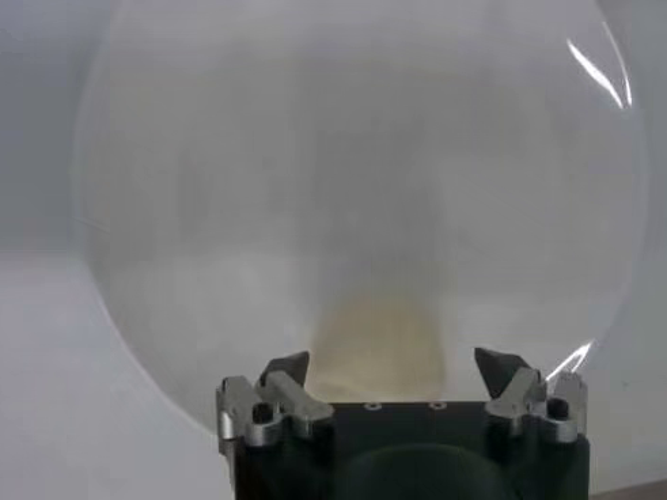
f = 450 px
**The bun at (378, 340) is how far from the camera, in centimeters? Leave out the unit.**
26.7

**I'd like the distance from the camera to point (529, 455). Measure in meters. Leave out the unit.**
0.134

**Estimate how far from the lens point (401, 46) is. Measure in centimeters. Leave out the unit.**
24.7

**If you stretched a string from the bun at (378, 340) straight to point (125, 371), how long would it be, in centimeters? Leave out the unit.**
14.2

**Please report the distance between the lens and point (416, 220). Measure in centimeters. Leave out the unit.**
26.1

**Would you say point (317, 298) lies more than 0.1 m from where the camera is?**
yes

